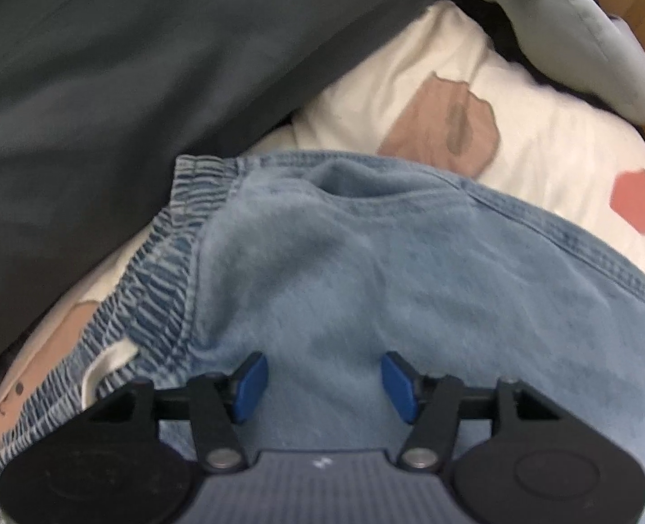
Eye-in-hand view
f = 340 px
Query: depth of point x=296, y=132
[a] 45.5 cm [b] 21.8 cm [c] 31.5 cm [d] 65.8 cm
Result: [b] 21.8 cm
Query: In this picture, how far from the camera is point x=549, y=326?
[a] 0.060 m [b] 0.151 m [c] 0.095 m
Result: [b] 0.151 m
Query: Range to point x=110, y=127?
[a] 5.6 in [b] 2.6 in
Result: [a] 5.6 in
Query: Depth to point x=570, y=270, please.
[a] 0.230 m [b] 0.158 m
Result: [b] 0.158 m
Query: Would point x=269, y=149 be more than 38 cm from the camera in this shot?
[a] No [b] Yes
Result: [a] No
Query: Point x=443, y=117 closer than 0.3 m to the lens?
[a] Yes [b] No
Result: [a] Yes
